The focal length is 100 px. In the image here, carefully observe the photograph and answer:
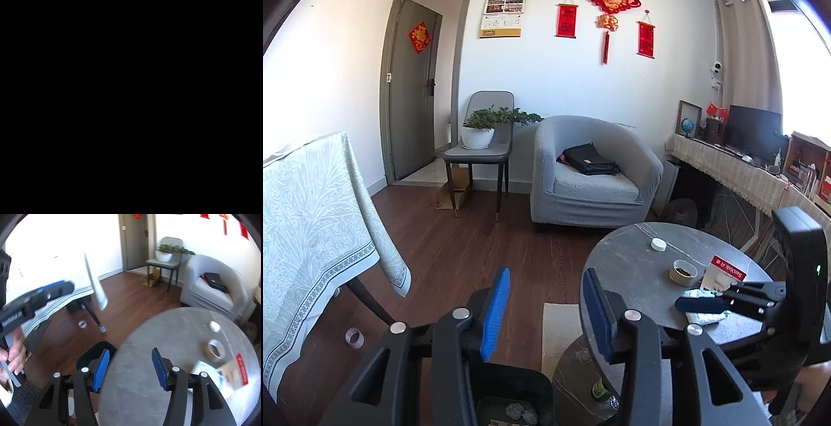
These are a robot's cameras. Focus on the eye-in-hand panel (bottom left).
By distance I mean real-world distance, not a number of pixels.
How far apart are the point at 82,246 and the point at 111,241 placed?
1697mm

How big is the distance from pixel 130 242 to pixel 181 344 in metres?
2.451

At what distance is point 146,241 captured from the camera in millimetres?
1914

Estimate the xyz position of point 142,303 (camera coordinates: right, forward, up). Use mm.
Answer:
(147, 1166, 239)

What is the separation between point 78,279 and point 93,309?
2.377 feet

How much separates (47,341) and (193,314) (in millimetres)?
1301

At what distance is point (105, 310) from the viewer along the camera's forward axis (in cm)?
112.4

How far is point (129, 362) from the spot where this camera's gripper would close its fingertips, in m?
0.056

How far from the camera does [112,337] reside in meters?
0.855

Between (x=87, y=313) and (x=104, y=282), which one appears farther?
(x=104, y=282)

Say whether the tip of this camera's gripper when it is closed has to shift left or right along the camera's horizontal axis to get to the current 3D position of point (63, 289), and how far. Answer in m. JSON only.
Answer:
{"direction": "left", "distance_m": 0.082}

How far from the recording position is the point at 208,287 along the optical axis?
2.326 ft

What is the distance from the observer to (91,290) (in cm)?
52.3

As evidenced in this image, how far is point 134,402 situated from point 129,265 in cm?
250.8

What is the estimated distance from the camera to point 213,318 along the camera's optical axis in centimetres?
23.1

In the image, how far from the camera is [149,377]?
0.152m

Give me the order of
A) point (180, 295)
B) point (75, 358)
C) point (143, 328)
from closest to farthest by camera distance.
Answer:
point (143, 328)
point (75, 358)
point (180, 295)

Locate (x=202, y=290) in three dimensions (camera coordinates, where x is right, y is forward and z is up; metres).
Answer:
(0.675, 0.716, 0.313)

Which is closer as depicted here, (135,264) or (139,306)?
(139,306)

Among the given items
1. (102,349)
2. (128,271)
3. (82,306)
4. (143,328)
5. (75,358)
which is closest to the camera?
(143,328)

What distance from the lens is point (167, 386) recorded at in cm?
6.1

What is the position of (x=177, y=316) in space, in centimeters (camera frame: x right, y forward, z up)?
(12.7, 24.9, 2.1)

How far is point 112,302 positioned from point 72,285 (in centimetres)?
114.9

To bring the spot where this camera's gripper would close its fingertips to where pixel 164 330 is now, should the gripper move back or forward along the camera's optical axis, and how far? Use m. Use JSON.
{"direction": "forward", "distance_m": 0.089}

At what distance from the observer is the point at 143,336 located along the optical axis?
212mm

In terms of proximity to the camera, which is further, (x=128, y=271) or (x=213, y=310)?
(x=128, y=271)

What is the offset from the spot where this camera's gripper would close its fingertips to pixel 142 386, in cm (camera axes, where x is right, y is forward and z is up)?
(1.9, 1.1, -6.7)
